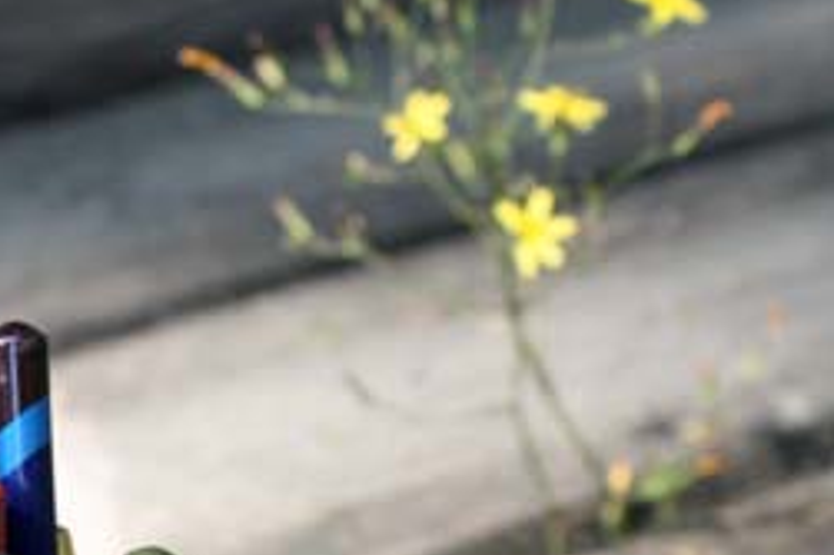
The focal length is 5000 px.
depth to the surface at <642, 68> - 103.5 cm
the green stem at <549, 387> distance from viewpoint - 82.1 cm
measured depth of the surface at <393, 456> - 84.7 cm
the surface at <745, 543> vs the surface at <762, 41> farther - the surface at <762, 41>
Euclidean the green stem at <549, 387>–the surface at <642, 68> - 23.3 cm
